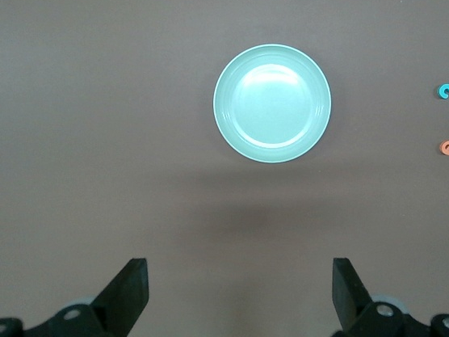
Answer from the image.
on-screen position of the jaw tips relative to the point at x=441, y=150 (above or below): Below.
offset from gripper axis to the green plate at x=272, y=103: 3.0cm right / 10.2cm up.
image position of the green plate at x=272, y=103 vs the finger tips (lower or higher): Higher.
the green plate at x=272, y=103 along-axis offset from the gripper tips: 38.9cm.
